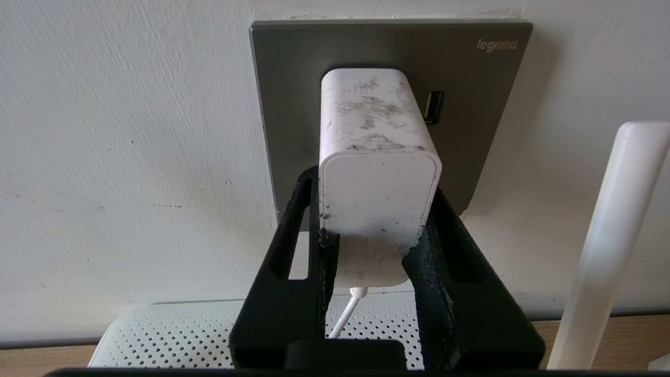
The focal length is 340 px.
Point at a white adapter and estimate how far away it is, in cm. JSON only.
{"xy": [380, 165], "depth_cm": 8.4}
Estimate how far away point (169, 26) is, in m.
0.107
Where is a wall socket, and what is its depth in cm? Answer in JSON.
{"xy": [457, 56], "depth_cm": 10.8}
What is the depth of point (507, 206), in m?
0.164
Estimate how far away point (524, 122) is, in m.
0.134
